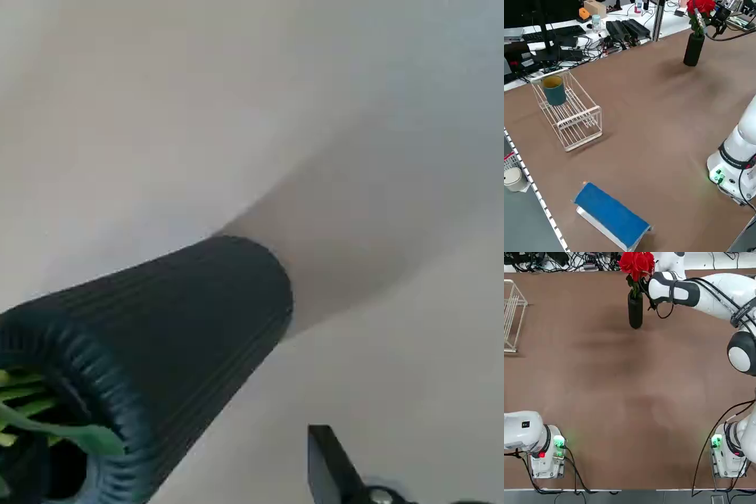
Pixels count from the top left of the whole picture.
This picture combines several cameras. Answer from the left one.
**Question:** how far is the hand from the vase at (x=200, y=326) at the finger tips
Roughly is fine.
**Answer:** Approximately 5 cm.

